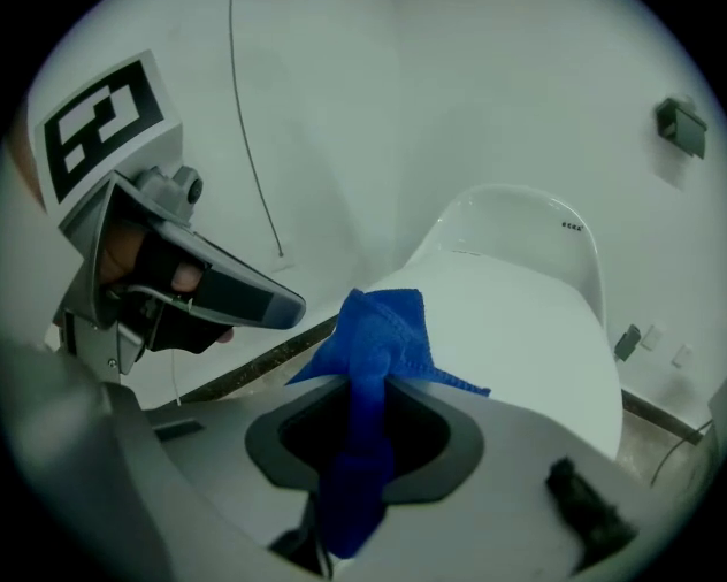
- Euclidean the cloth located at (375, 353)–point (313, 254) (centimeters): 59.9
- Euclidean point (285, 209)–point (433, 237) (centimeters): 46.0
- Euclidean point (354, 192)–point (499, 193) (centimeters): 51.8
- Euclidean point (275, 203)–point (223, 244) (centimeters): 20.3
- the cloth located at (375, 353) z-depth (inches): 4.1
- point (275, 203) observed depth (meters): 0.482
